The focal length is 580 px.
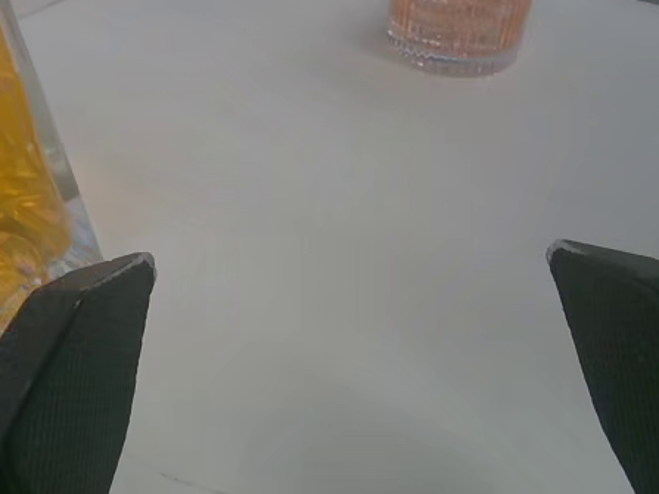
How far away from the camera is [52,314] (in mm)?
70

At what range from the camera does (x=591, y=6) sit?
13.32 inches

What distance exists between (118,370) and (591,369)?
0.233 feet

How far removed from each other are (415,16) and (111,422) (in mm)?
254

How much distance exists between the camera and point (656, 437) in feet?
0.250

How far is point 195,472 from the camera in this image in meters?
0.151

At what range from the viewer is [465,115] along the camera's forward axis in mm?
264

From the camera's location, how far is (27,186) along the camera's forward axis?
0.144m

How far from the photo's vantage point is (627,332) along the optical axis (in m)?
0.082

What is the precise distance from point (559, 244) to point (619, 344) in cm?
2.6

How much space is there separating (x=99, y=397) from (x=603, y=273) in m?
0.074

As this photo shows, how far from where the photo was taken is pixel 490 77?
11.25 inches

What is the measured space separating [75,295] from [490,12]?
0.859ft

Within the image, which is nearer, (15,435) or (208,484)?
(15,435)

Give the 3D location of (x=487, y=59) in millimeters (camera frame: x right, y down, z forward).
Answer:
(79, -95, 291)

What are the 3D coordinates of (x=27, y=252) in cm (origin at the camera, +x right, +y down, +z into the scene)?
(-8.1, 0.2, 15.1)

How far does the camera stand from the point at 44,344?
65 mm

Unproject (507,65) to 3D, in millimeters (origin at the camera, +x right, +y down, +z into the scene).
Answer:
(90, -92, 293)

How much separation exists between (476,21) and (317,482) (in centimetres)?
22.7
